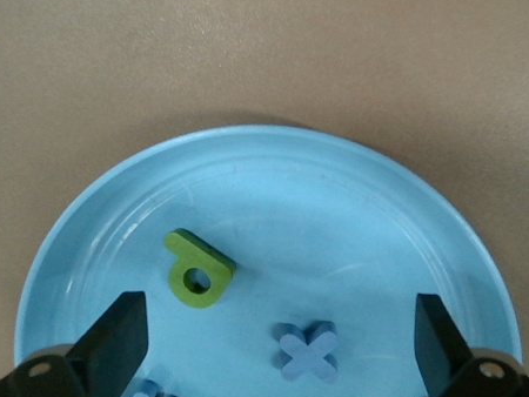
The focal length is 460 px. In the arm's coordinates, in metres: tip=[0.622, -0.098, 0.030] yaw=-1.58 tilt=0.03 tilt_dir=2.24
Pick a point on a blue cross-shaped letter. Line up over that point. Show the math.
Blue cross-shaped letter: at (309, 354)
Going straight down, the gripper lands at: (287, 283)
Gap right in the picture ≈ 0.009 m
Gap up in the picture ≈ -0.029 m
Picture right, in the arm's axes = (cos(yaw), sin(yaw)) = (cos(-1.58), sin(-1.58)) = (-0.009, -1.000)
Picture up, in the arm's axes = (-sin(yaw), cos(yaw)) = (1.000, -0.009)
Move = gap right × picture right + gap up × picture up = 0.009 × (-0.009, -1.000) + (-0.029) × (1.000, -0.009) = (-0.029, -0.009) m
New position = tip + move = (0.622, -0.098) + (-0.029, -0.009) = (0.593, -0.107) m
Length of the move = √((-0.029)² + (-0.009)²) = 0.030 m
Lined up to begin with (within 0.02 m)? 0.030 ≥ 0.02, so no
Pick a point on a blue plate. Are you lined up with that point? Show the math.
Blue plate: at (335, 235)
Going straight down, the gripper lands at: (287, 283)
Gap right in the picture ≈ 0.021 m
Gap up in the picture ≈ 0.022 m
Picture right, in the arm's axes = (cos(yaw), sin(yaw)) = (cos(-1.58), sin(-1.58)) = (-0.009, -1.000)
Picture up, in the arm's axes = (-sin(yaw), cos(yaw)) = (1.000, -0.009)
Move = gap right × picture right + gap up × picture up = 0.021 × (-0.009, -1.000) + 0.022 × (1.000, -0.009) = (0.022, -0.021) m
New position = tip + move = (0.622, -0.098) + (0.022, -0.021) = (0.644, -0.119) m
Length of the move = √(0.022² + (-0.021)²) = 0.030 m
Lined up (within 0.02 m)? 0.030 ≥ 0.02, so no
